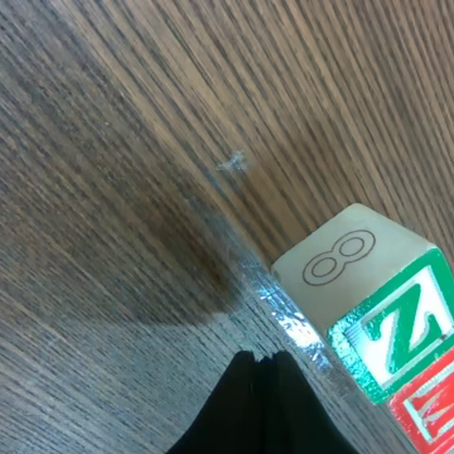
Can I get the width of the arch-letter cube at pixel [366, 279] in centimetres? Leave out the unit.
2.8
